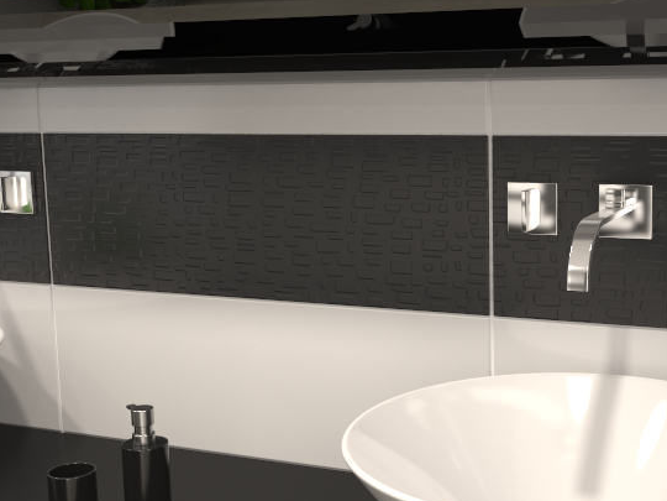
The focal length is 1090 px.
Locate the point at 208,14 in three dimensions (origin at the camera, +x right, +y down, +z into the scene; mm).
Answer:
(-175, -333, 1565)

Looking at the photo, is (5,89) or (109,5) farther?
(5,89)

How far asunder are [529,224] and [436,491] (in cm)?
42

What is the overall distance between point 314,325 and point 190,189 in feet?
1.05

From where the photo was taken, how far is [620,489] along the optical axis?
4.77 feet

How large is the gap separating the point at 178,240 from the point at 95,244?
0.18 m

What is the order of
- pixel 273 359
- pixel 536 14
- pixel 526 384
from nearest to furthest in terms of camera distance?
pixel 536 14 → pixel 526 384 → pixel 273 359

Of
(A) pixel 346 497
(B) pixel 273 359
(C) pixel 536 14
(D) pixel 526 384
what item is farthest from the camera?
(B) pixel 273 359

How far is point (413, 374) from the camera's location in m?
1.75

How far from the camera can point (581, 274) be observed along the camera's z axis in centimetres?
133

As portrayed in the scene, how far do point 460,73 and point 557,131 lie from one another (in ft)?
0.57

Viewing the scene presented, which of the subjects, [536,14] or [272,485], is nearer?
[536,14]

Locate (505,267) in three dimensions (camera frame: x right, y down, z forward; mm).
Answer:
(261, 26, 1646)

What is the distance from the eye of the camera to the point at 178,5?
1.58m

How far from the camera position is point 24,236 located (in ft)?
6.83

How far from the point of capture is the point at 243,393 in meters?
1.91

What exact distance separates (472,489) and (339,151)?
587 millimetres

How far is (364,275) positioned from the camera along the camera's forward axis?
5.78 ft

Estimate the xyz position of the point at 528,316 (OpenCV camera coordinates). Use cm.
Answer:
(29, 10, 164)

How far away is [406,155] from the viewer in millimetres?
1696

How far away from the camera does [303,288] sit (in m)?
1.82

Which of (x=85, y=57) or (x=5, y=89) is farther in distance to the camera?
(x=5, y=89)

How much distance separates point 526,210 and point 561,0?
347mm
